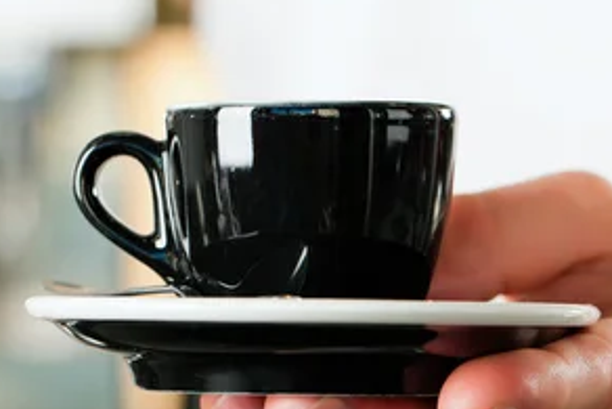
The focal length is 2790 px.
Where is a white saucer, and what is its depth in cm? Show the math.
Pixel: (313, 311)
Edges: (28, 307), (598, 315)
Size in pixels = √((598 − 28)² + (315 − 307)²) = 570 px
Physical size ≈ 11.5 cm
Depth = focal length × physical size ÷ size in pixels = 2790 × 11.5 ÷ 570 = 56.3 cm
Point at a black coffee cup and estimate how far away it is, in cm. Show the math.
Pixel: (290, 196)
Edges: (76, 200), (449, 196)
Size in pixels = √((449 − 76)² + (200 − 196)²) = 373 px
Physical size ≈ 8.9 cm
Depth = focal length × physical size ÷ size in pixels = 2790 × 8.9 ÷ 373 = 66.6 cm
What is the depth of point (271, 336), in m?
0.574
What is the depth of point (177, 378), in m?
0.599
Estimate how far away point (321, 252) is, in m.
0.664
